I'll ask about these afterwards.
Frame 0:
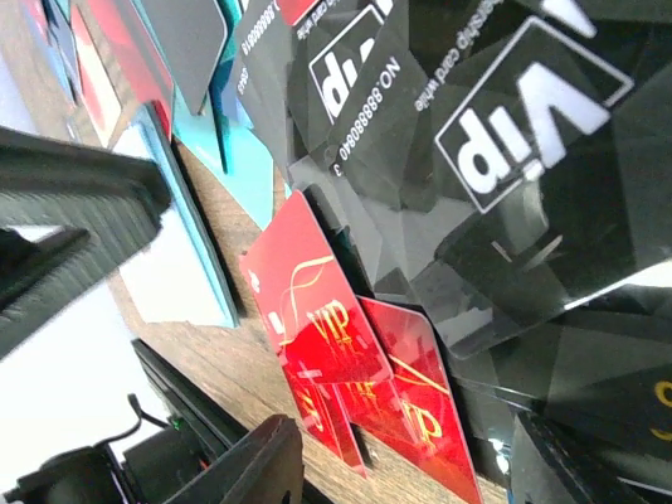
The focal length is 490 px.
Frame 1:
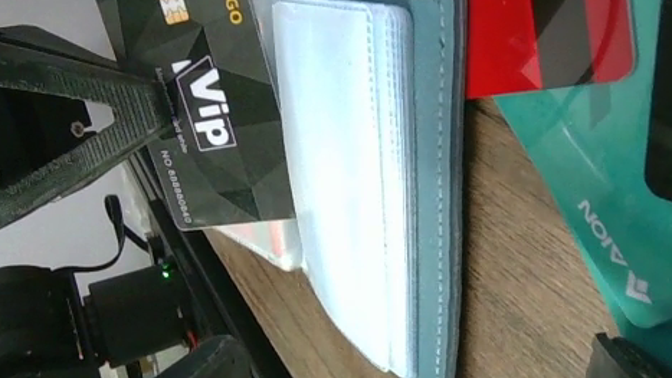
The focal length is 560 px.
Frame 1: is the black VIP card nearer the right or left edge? Left
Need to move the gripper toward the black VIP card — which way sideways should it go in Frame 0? Right
